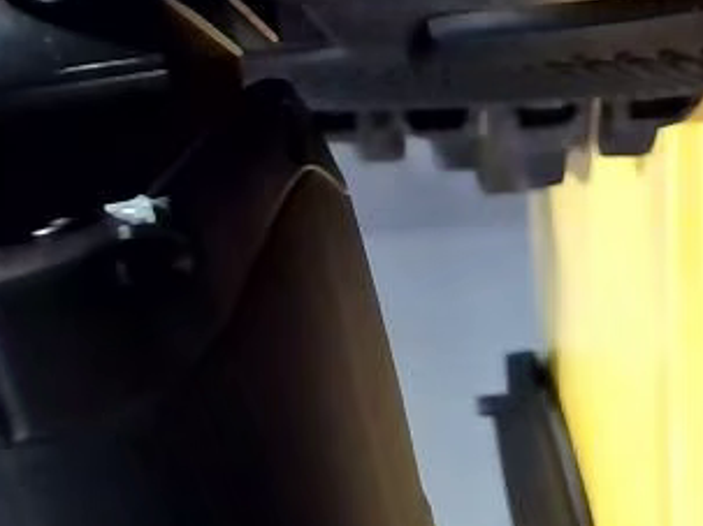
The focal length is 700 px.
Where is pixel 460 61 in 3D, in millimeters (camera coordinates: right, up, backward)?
(12, 22, -73)

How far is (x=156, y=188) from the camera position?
0.055 metres

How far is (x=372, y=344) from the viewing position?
0.261 ft

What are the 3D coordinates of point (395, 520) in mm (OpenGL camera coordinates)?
(5, -28, -80)

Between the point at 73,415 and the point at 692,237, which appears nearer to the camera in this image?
the point at 73,415

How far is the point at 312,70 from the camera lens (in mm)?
78

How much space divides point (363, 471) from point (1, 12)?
5.5cm

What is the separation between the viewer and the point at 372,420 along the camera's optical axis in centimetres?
7.7

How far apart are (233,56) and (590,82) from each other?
40 millimetres

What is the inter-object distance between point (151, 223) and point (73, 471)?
1.9cm

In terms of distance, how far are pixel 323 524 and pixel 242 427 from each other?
14 mm

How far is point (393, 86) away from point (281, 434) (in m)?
0.041

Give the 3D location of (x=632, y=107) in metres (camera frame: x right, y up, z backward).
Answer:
(0.042, 0.023, -0.100)

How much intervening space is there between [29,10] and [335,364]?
0.142 ft

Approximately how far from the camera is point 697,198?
0.446 ft

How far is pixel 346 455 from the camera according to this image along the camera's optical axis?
7.1 cm

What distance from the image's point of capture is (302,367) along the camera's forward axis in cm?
6.6

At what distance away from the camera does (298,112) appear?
0.072 m

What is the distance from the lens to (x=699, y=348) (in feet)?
0.481
